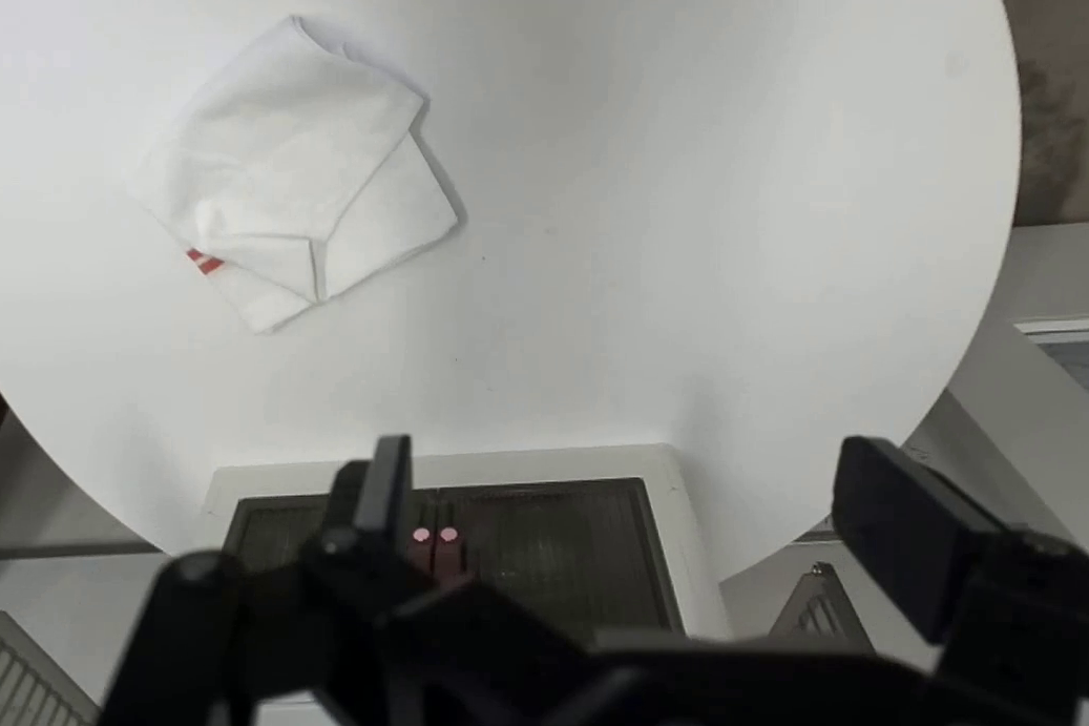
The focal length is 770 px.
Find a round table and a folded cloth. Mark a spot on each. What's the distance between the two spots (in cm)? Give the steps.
Round table: at (694, 211), depth ≈ 66.2 cm
Folded cloth: at (295, 158), depth ≈ 64.4 cm
Offset in the image plane ≈ 34.1 cm
Depth offset = 66.2 - 64.4 = 1.8 cm
Straight-line distance = √(offset in the image plane² + depth offset²) = √(34.1² + 1.8²) = 34.1 cm
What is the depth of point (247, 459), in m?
0.837
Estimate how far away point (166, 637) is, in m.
0.095
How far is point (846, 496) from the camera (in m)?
0.158
